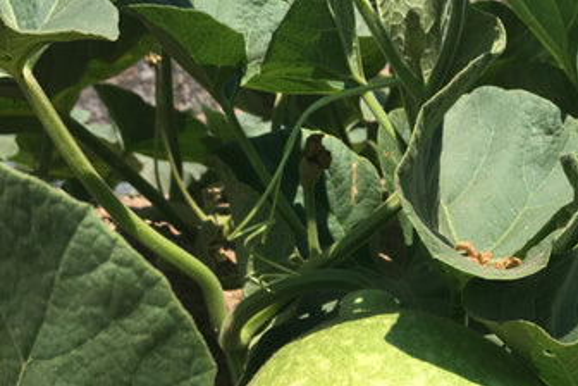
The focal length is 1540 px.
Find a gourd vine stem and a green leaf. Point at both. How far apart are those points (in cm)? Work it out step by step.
Gourd vine stem: at (117, 204), depth ≈ 80.7 cm
Green leaf: at (496, 180), depth ≈ 87.3 cm
Offset across the image ≈ 20.4 cm
Depth offset = 87.3 − 80.7 = 6.6 cm
Total distance = √(offset across the image² + depth offset²) = √(20.4² + 6.6²) = 21.4 cm
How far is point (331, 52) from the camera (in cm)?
86.4
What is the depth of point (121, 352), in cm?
65.5
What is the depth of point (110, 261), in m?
0.635
